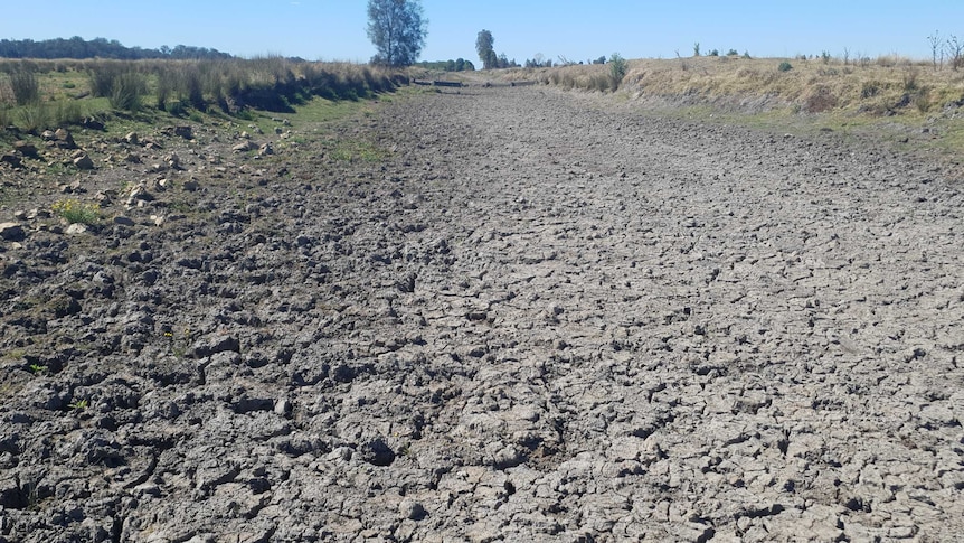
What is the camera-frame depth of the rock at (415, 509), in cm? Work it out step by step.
Edges: (399, 509), (426, 510)
Real size parallel to the image plane ~ 12.6 cm
Size in the image = sqrt((426 - 399)**2 + (510 - 509)**2) = 27 px
Focal length ~ 700 px
Distance = focal length * real size / size in the image = 700 * 12.6 / 27 = 326.7 cm
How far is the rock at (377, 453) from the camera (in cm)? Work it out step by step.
Edges: (359, 451), (394, 451)
Real size parallel to the image plane ~ 18.6 cm
Size in the image = 394 - 359 = 35 px
Distance = focal length * real size / size in the image = 700 * 18.6 / 35 = 372.0 cm
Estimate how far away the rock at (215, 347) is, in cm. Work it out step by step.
Edges: (192, 350), (239, 341)
Real size parallel to the image plane ~ 33.4 cm
Size in the image = sqrt((239 - 192)**2 + (350 - 341)**2) = 48 px
Distance = focal length * real size / size in the image = 700 * 33.4 / 48 = 487.1 cm
